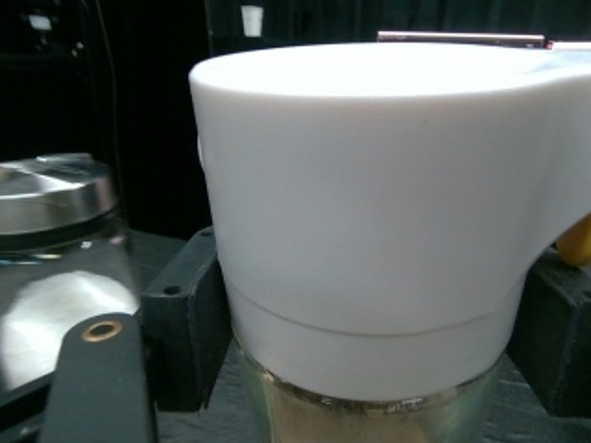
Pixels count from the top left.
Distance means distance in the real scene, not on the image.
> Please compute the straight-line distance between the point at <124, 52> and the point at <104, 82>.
Roughly 0.4 ft
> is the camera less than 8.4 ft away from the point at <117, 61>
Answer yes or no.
Yes
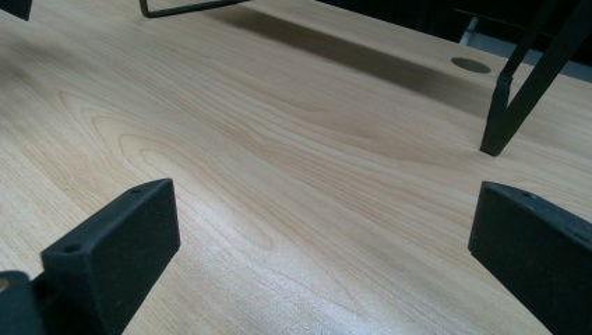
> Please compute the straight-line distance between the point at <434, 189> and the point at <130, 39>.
Roughly 1.0 ft
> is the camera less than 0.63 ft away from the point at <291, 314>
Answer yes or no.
Yes
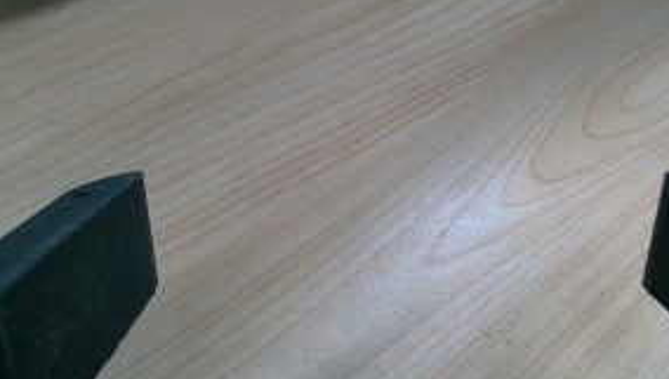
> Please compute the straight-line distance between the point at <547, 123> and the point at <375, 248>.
Roughly 0.3 ft
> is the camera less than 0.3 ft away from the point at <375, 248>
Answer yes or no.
No
